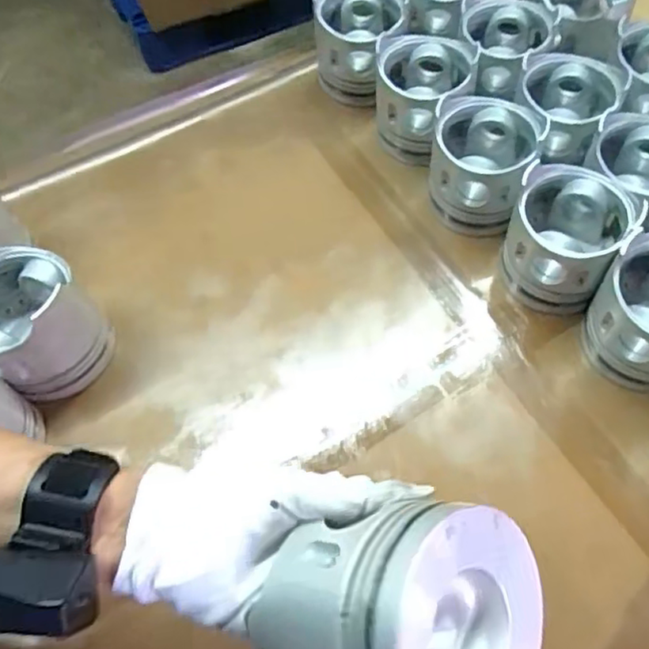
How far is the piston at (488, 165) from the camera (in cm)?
61.8
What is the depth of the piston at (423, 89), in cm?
67.2
